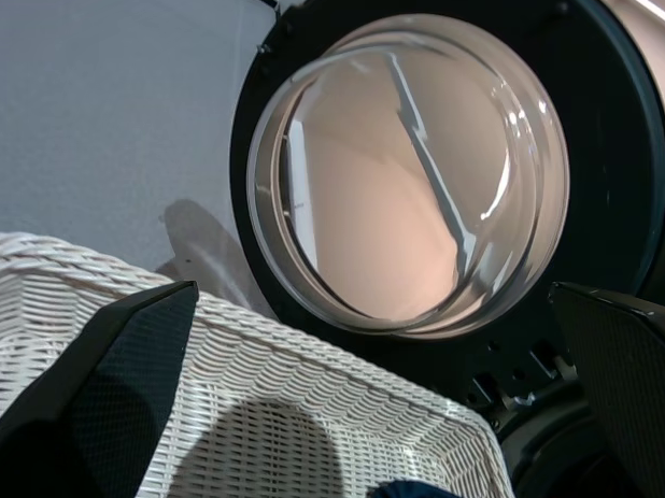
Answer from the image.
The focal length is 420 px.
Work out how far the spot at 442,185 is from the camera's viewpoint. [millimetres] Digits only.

339

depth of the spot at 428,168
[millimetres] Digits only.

340

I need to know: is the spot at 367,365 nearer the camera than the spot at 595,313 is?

No.

